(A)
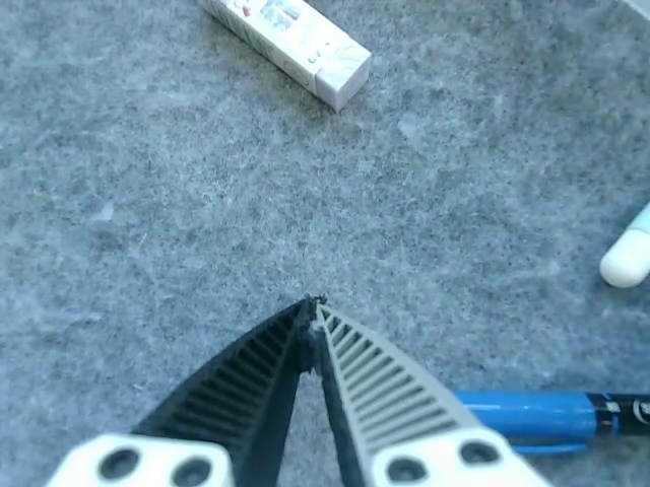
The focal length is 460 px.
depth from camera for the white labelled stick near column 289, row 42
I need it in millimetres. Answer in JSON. {"result_mm": 142}
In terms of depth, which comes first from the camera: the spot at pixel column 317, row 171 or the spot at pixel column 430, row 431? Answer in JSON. {"result": "spot at pixel column 430, row 431"}
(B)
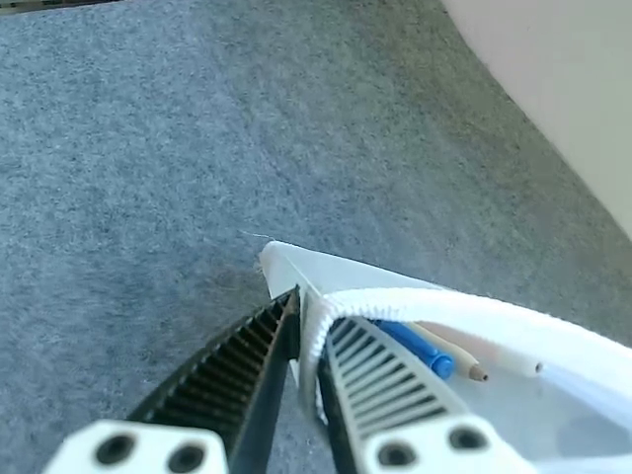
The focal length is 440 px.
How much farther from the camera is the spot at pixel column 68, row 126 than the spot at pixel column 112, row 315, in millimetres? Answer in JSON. {"result_mm": 60}
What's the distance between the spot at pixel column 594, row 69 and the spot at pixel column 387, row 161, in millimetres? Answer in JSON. {"result_mm": 209}
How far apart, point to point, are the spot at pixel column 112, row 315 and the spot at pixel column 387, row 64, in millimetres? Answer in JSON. {"result_mm": 400}
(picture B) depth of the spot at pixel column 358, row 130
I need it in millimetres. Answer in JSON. {"result_mm": 448}
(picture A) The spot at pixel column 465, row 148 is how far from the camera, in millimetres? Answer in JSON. {"result_mm": 145}
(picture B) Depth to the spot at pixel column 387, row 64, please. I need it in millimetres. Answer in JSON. {"result_mm": 518}
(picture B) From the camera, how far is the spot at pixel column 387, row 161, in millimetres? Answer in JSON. {"result_mm": 438}
